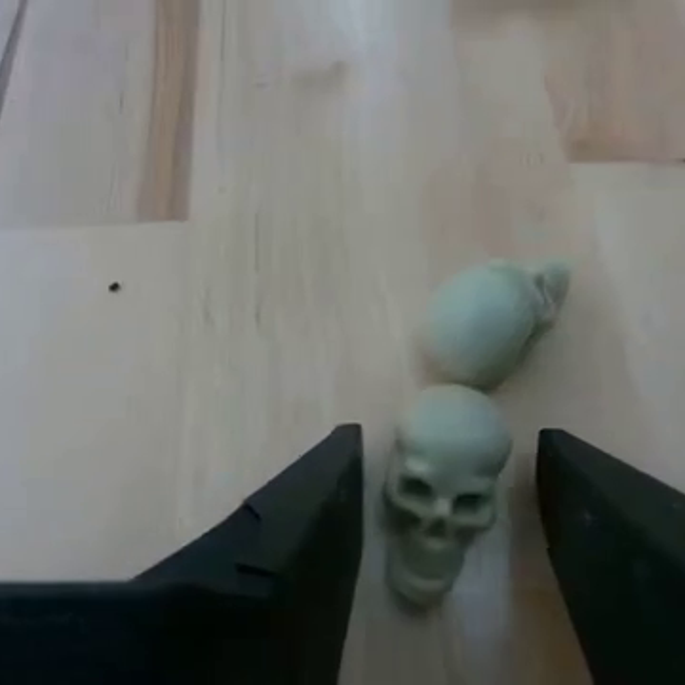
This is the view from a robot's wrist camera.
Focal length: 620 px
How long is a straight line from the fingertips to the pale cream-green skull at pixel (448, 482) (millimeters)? 14 mm away.
